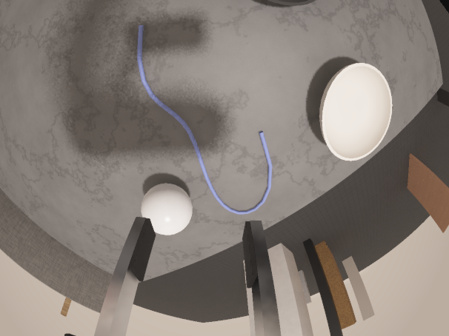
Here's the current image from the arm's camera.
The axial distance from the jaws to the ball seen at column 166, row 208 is 6 centimeters.
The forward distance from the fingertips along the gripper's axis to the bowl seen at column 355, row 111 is 11 centimeters.
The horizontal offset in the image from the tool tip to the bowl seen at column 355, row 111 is 16 centimeters right.
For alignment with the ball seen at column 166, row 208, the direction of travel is left.
